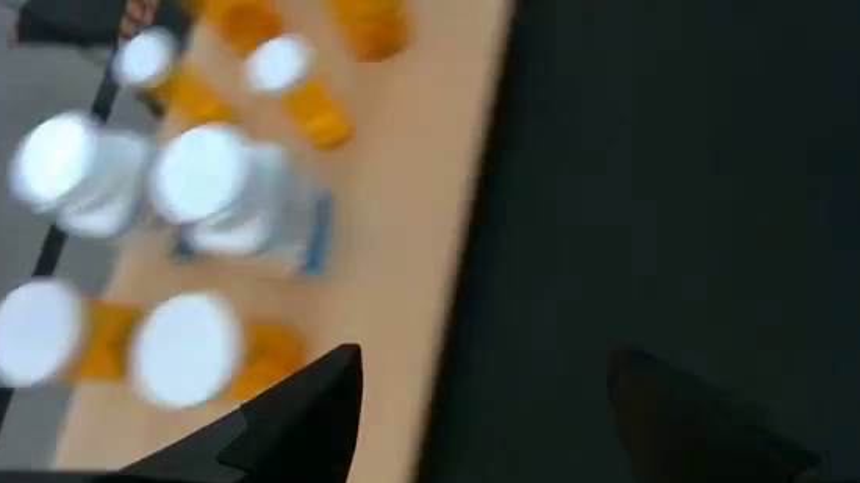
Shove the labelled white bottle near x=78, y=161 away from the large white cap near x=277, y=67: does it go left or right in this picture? left
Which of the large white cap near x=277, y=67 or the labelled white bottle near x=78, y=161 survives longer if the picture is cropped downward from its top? the labelled white bottle
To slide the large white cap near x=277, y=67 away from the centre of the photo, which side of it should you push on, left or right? right
